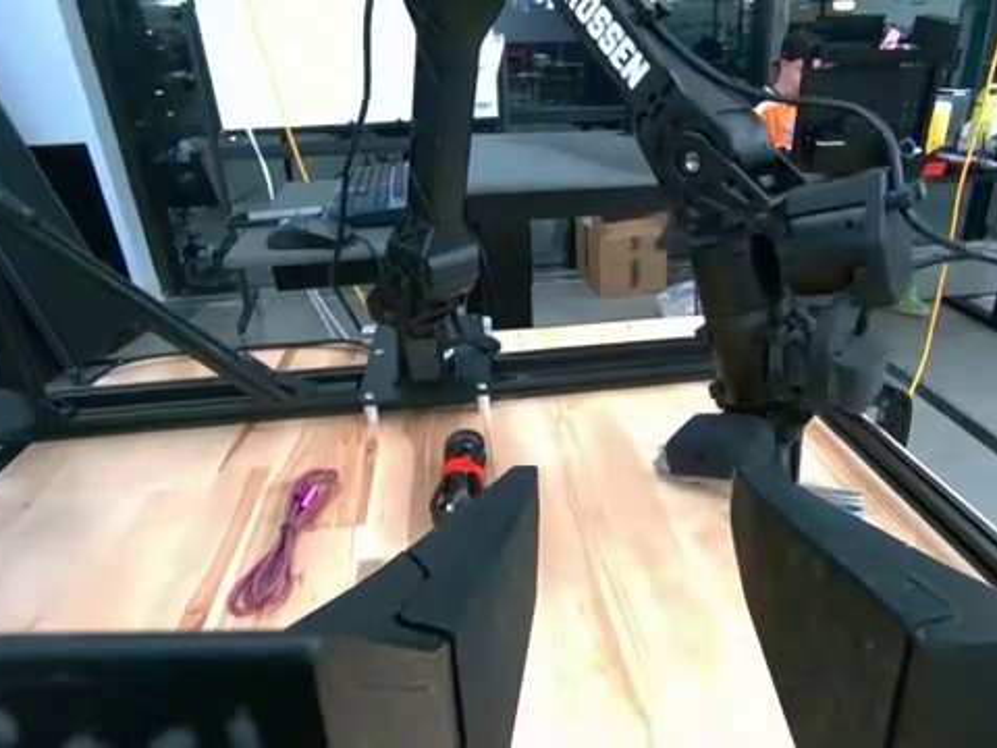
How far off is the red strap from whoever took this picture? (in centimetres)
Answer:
51.4cm
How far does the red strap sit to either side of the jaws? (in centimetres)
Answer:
10.0cm left
